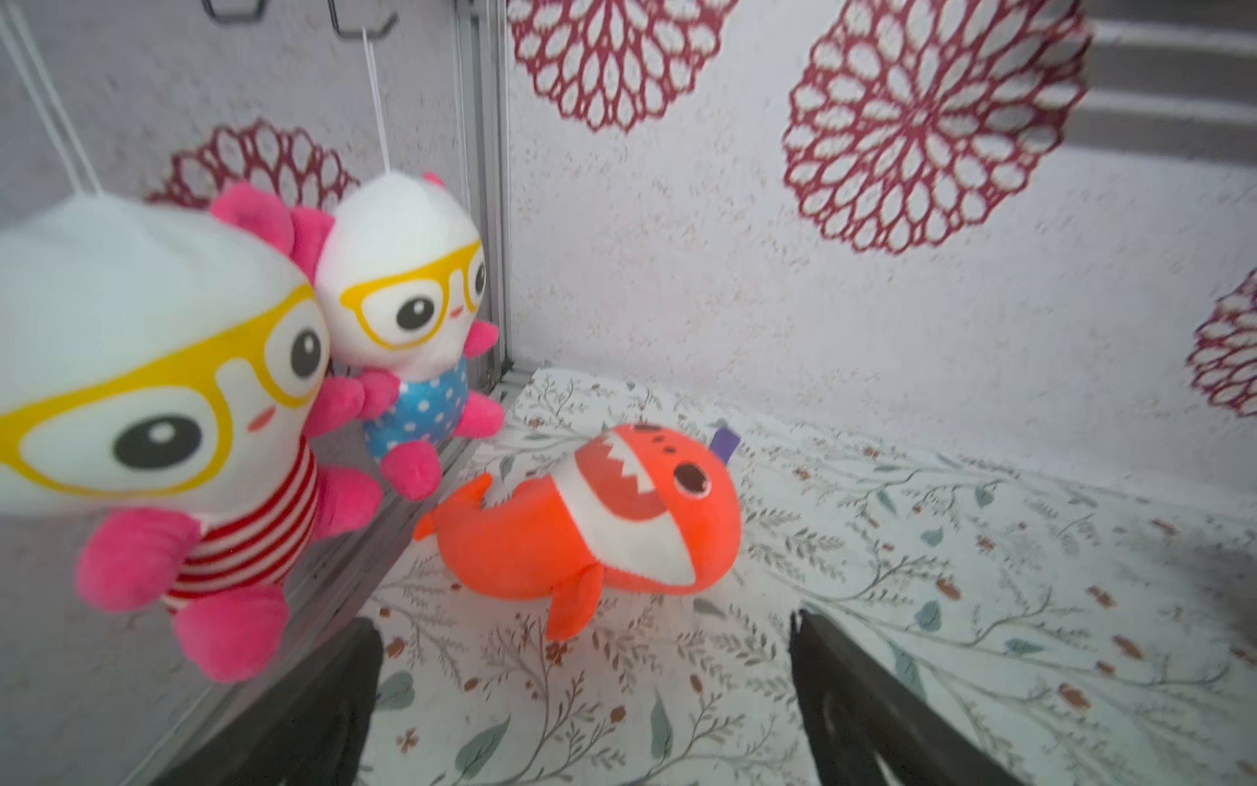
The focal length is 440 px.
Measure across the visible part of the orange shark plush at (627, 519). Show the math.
True size ≈ 17.6 cm
Edges: (460, 580), (732, 482)
Size in the image = √((732 − 460)² + (580 − 482)²) = 289 px
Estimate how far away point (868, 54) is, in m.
0.334
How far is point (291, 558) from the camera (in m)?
0.218
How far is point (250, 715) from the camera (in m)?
0.064
